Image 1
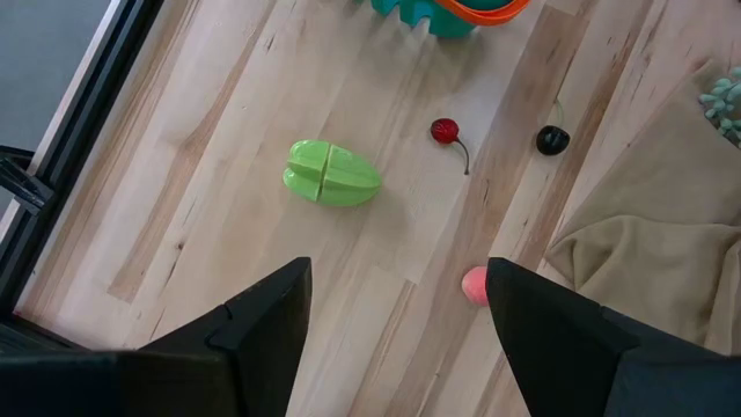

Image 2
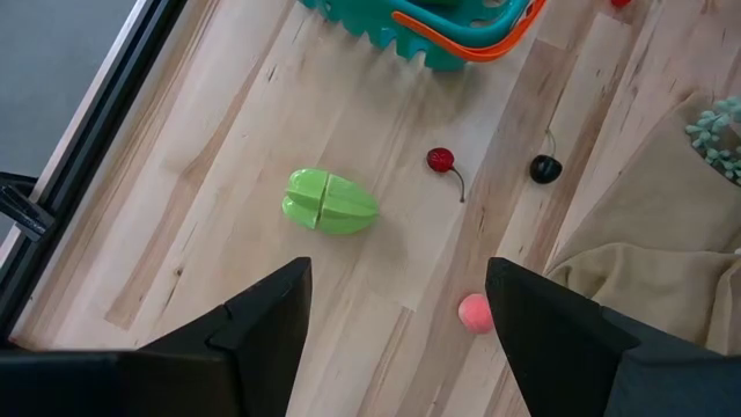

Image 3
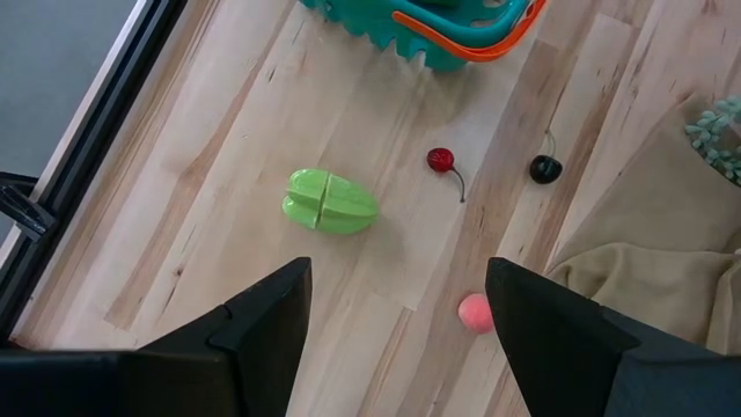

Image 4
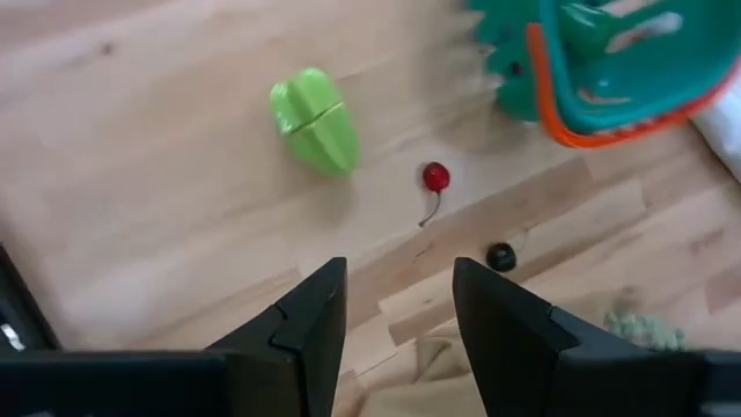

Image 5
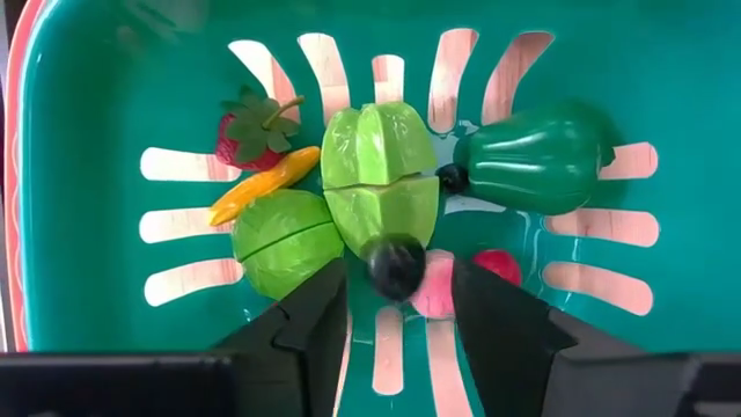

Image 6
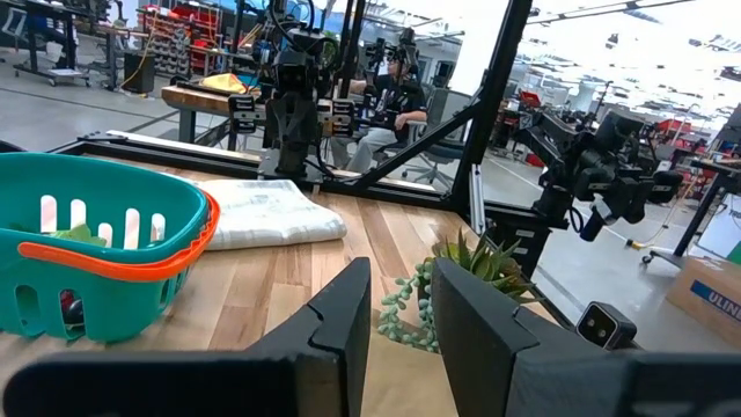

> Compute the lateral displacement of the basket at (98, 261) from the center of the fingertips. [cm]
Left: 18.8 centimetres
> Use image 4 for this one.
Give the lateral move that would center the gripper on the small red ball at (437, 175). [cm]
Right: 4.1 centimetres
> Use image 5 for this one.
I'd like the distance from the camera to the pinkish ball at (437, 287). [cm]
About 14.3 centimetres
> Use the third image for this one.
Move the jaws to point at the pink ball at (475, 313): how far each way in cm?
Right: 7.2 centimetres, down: 12.6 centimetres
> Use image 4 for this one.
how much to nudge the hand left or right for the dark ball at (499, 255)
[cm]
Right: 9.7 centimetres
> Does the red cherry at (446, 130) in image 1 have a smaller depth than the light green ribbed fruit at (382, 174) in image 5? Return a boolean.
False
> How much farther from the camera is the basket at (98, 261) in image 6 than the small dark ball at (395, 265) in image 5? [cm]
11.8 centimetres
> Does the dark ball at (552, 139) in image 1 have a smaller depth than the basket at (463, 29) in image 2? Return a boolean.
False
